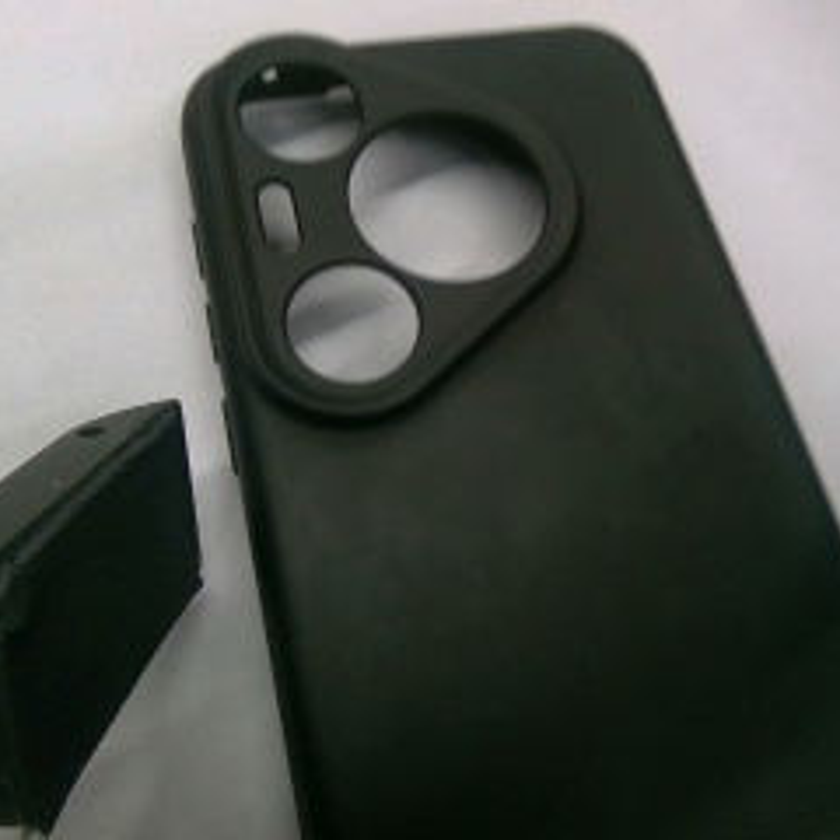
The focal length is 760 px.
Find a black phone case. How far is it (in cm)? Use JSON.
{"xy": [582, 656], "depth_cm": 9.3}
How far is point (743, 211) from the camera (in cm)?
13.3
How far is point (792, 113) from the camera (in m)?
0.142
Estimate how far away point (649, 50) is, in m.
0.143
